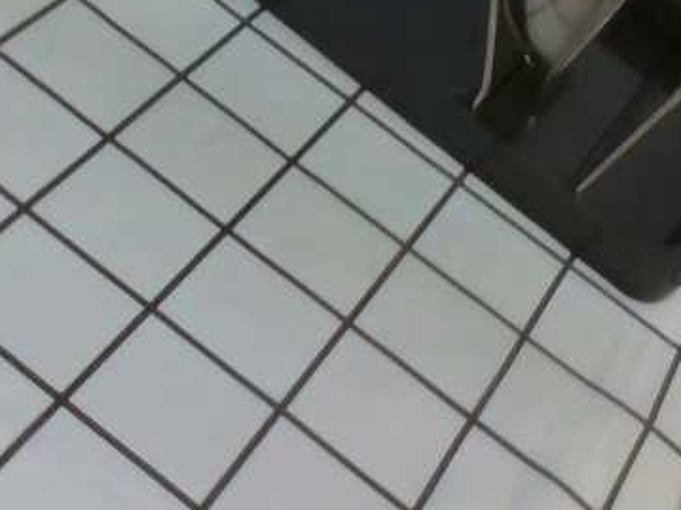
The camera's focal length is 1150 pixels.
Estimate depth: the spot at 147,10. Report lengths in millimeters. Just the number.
403
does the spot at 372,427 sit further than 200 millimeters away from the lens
Yes.
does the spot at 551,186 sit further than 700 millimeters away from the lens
No.
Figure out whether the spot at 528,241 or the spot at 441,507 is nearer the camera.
spot at 441,507
